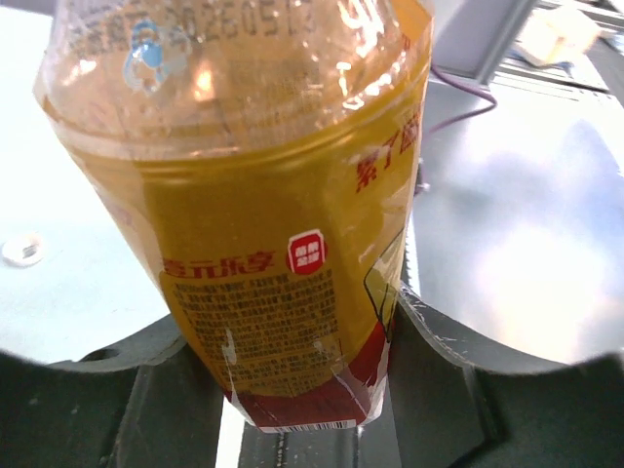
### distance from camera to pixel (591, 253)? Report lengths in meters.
0.495m

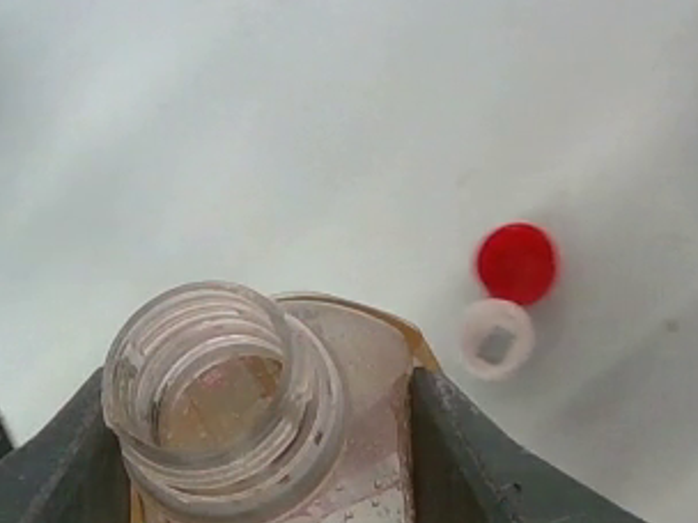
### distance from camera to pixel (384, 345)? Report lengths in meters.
0.146m

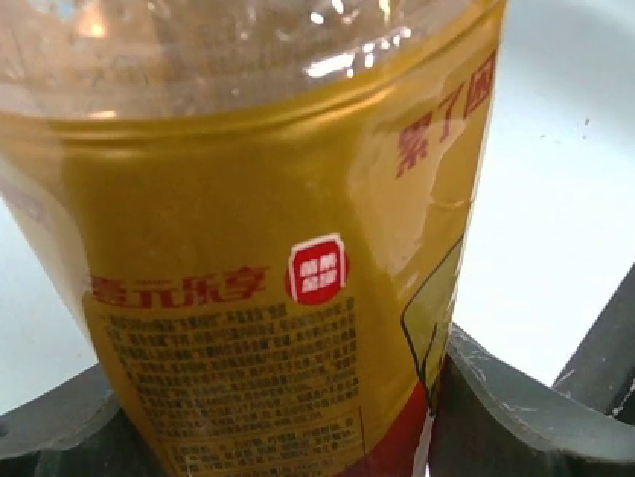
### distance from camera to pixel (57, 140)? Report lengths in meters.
0.053m

